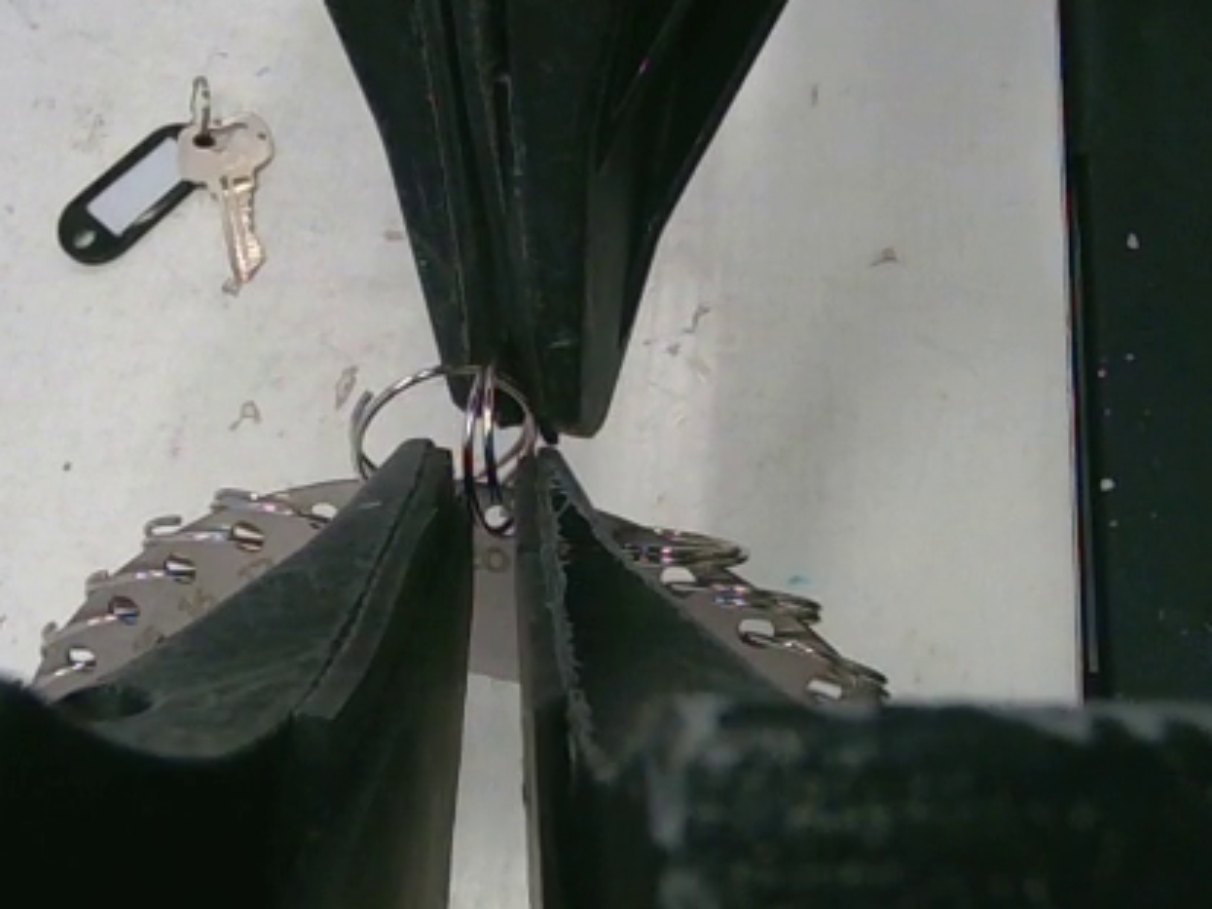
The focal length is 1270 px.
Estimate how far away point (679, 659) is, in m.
0.08
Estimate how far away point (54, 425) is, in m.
0.30
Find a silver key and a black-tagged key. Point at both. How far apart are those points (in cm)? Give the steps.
Silver key: pixel (220, 159), depth ≈ 33.5 cm
Black-tagged key: pixel (144, 188), depth ≈ 33.3 cm
Difference in the image plane ≈ 2.1 cm
Depth difference = 33.5 - 33.3 = 0.2 cm
Total distance = √(difference in the image plane² + depth difference²) = √(2.1² + 0.2²) = 2.1 cm
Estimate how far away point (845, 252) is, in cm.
28.3
